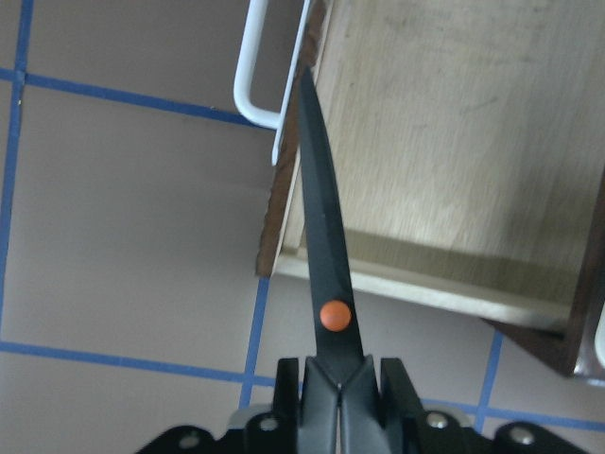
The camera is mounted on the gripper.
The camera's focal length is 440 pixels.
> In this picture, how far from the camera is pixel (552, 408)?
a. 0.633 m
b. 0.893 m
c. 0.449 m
c.
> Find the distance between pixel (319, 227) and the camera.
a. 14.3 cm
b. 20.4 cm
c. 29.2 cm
a.
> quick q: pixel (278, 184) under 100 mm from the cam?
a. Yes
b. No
b.
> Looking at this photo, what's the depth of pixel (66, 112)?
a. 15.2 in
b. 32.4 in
a.
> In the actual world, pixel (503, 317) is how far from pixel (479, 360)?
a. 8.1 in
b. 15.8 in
a.
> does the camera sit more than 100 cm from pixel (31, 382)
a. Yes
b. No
b.
